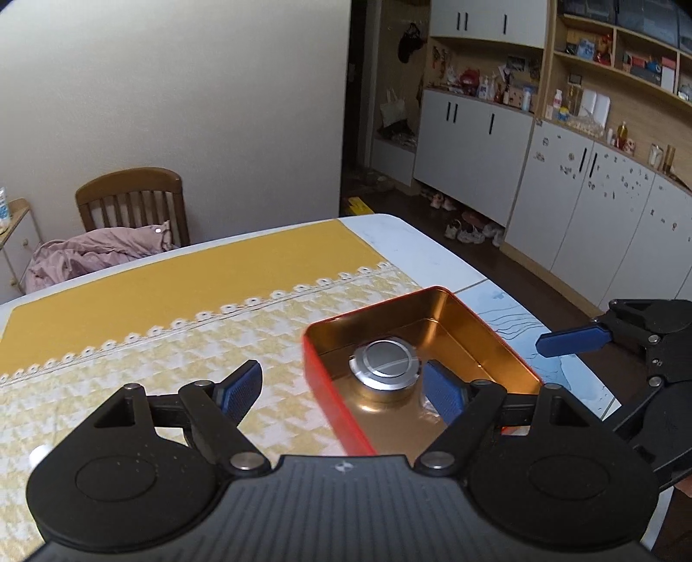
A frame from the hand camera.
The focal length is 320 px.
From the viewpoint of this photo, the spot at (437,64) is 207 cm away.
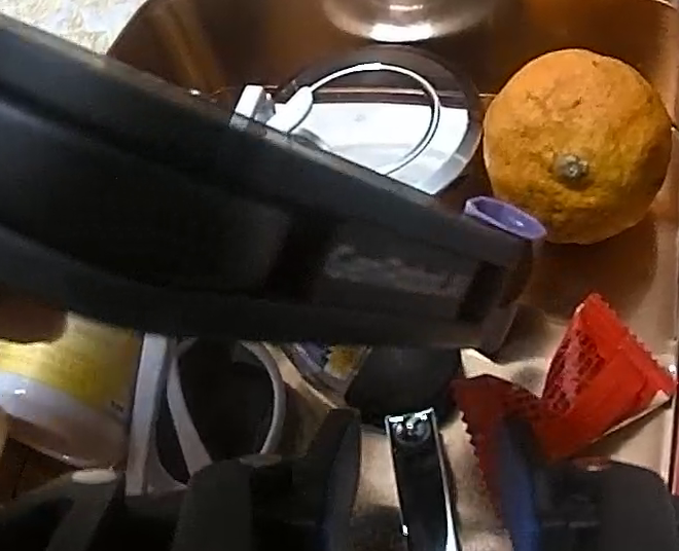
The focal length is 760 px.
From the viewpoint of this photo, the spot at (203,150) is 6 cm away.
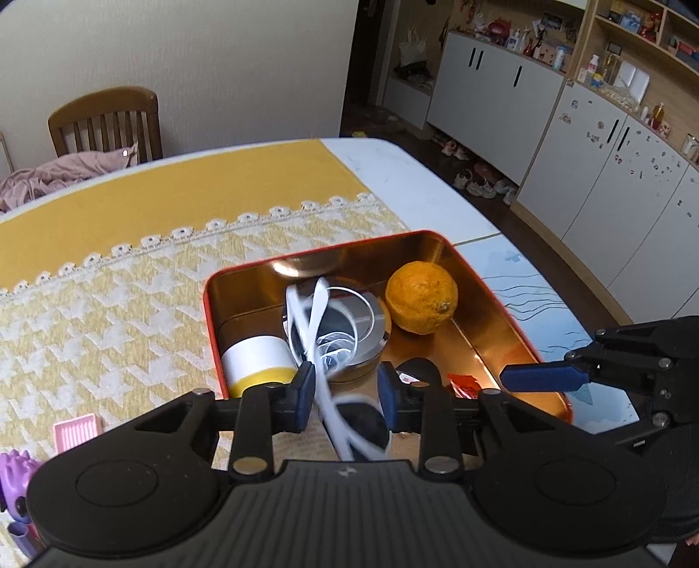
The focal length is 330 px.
From the viewpoint of this photo, the spot at (502,292) is 31 cm away.
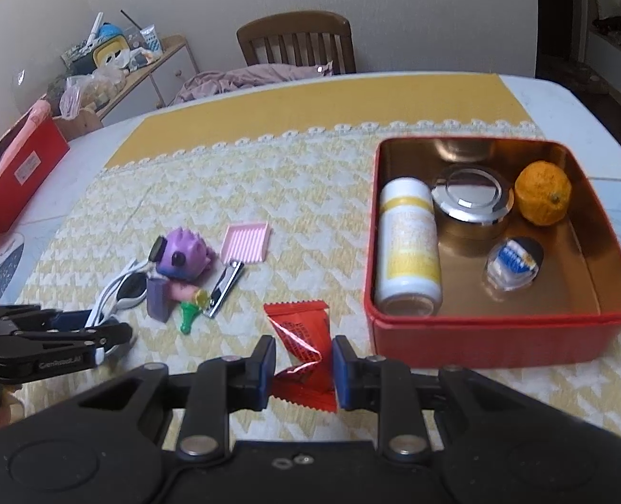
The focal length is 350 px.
From the viewpoint of this photo, the spot at (72,263) is 39 cm away.
